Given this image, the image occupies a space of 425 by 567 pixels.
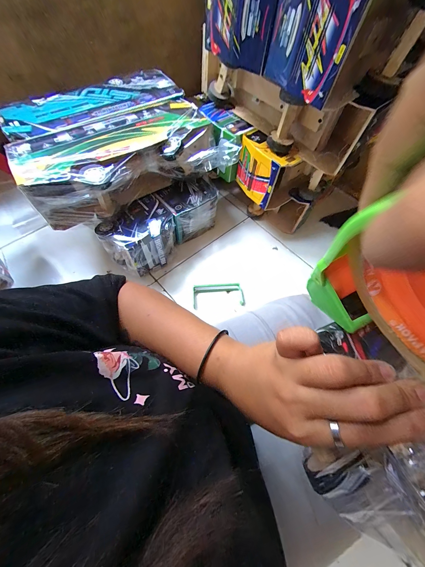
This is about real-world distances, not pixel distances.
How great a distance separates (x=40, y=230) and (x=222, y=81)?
0.686 m

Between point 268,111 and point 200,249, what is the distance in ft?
1.343

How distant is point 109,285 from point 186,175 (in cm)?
46.9

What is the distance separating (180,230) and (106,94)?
396mm

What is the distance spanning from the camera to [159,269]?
2.204 ft

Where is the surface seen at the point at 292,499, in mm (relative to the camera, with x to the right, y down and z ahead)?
(117, 315, 328)

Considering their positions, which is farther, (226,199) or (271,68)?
(226,199)

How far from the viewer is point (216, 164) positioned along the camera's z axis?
0.593 m

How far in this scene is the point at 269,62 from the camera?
1.348 feet

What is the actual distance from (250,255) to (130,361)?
0.579 meters

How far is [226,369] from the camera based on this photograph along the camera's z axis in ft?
0.670

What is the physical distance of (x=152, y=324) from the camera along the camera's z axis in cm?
25.4

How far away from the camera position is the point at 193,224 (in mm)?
668

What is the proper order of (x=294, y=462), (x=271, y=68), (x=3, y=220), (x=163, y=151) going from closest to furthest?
1. (x=294, y=462)
2. (x=271, y=68)
3. (x=163, y=151)
4. (x=3, y=220)

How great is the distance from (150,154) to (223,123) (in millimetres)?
221

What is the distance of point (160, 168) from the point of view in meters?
0.581

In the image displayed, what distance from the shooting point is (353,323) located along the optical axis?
0.145 m

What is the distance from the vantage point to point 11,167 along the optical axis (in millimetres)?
452

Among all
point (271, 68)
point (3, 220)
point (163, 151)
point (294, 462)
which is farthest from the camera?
point (3, 220)

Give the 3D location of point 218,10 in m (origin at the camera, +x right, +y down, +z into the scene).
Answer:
(0.011, -0.499, 0.412)

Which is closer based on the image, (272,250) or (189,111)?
(189,111)

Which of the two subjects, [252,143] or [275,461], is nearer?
[275,461]

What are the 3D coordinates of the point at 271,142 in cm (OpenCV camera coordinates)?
(13.9, -32.8, 52.6)
